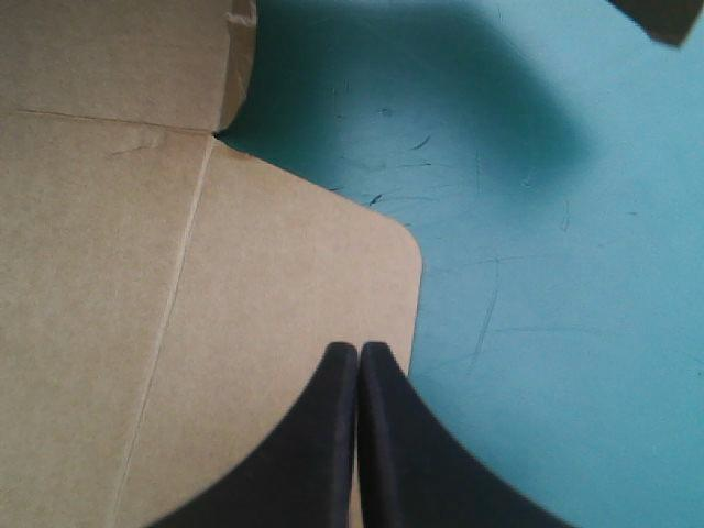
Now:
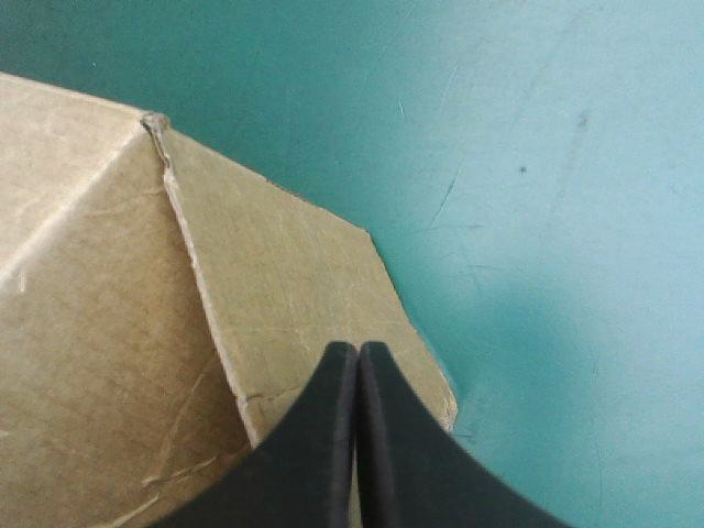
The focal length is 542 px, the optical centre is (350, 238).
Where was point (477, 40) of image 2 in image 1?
out of view
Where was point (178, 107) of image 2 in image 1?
out of view
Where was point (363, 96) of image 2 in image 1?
out of view
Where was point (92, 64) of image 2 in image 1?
out of view
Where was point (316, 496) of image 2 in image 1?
on the gripper
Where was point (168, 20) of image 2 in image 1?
out of view
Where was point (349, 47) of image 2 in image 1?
out of view
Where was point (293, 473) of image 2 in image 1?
on the gripper
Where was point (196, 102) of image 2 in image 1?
out of view
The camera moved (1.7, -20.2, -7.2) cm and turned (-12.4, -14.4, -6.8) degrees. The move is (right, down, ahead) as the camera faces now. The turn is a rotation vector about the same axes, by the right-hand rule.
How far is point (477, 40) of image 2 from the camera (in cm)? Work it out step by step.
Same point in image 1: out of view, so can't triangulate
Depth ≈ 29.1 cm
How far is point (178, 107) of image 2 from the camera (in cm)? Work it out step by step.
Same point in image 1: out of view, so can't triangulate
Depth ≈ 34.5 cm
